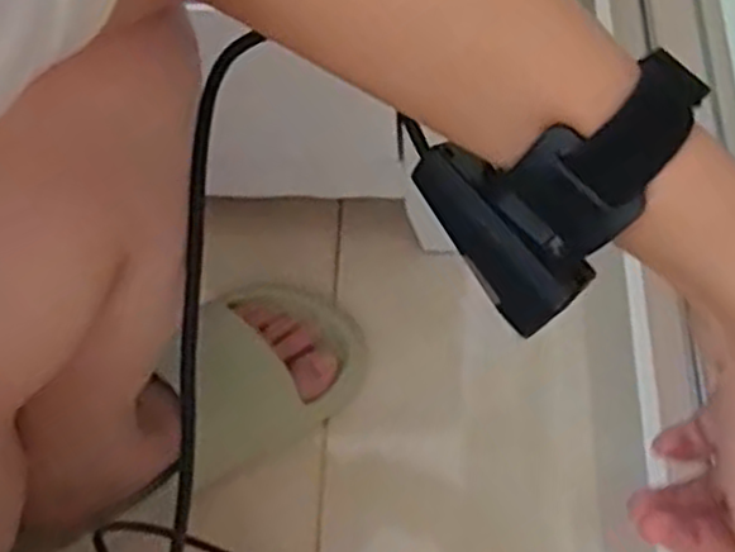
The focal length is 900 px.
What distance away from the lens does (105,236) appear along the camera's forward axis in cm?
28.1

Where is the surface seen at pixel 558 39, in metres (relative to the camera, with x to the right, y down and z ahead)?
(0.052, -0.064, 0.236)

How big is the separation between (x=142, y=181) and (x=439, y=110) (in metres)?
0.093

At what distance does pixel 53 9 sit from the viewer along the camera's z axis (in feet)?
0.625

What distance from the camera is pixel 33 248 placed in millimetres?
270

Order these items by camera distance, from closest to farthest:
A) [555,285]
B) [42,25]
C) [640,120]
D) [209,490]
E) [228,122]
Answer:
1. [42,25]
2. [640,120]
3. [555,285]
4. [228,122]
5. [209,490]

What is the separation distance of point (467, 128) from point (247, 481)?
406mm

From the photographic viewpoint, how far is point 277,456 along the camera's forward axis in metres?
0.611

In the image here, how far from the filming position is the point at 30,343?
11.36 inches

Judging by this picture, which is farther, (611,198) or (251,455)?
(251,455)

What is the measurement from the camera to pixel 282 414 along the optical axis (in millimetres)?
613

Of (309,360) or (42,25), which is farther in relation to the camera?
(309,360)

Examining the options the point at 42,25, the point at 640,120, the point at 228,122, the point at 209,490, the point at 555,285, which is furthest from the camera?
the point at 209,490

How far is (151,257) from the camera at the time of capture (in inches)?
11.69

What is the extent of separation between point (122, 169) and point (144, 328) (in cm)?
6.8

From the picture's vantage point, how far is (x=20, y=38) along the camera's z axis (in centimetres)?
19.0

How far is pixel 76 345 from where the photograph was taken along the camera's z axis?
30.1 cm

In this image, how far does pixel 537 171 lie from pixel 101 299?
5.56 inches

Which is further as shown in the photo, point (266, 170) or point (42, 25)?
point (266, 170)

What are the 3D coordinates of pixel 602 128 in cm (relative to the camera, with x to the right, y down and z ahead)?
(6.4, -4.0, 23.9)

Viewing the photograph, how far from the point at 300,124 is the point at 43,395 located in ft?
0.825

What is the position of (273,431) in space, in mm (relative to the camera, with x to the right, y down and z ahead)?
(-59, 100, 612)

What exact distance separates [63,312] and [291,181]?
300mm
